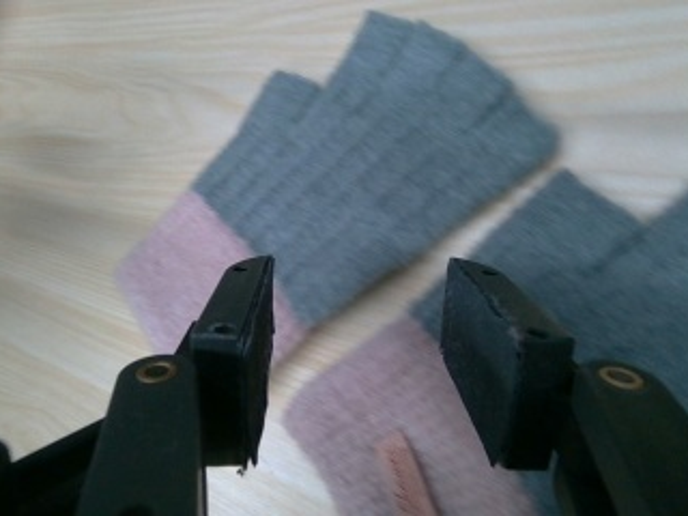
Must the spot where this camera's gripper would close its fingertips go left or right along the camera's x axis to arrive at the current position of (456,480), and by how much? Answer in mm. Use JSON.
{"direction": "right", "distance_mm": 25}

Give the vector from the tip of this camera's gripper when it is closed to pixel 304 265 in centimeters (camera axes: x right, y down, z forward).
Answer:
(-1.5, -0.4, 5.0)

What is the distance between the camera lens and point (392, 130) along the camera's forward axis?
169 mm

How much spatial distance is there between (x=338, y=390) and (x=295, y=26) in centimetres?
16.5

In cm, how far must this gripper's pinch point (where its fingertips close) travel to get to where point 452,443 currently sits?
4.7

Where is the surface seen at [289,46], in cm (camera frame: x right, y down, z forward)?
(-2.5, -9.7, 21.3)

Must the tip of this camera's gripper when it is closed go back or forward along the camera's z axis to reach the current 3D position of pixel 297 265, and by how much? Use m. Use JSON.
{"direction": "forward", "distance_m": 0.051}

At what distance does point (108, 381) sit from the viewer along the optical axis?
0.200 meters

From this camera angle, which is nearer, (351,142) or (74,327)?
(351,142)

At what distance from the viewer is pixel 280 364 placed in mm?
170

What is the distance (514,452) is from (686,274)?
0.083 m

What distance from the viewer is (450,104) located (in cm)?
16.3

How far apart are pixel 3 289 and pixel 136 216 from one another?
101mm

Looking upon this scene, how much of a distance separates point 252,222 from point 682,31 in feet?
0.493

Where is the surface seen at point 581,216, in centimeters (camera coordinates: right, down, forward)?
(6.7, -1.2, 13.7)

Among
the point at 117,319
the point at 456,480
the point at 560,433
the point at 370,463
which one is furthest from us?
the point at 117,319

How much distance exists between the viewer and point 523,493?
0.100m

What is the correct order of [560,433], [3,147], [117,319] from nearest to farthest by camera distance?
[560,433]
[117,319]
[3,147]

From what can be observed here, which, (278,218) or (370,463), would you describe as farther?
(278,218)

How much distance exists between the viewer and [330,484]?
142 millimetres

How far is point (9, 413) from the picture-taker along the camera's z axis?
0.219 meters

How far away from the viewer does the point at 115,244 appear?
0.732 ft

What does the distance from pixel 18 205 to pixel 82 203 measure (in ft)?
0.195

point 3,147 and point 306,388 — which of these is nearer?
point 306,388

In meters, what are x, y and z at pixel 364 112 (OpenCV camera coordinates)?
(0.007, -0.054, 0.176)

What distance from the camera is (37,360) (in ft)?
0.728
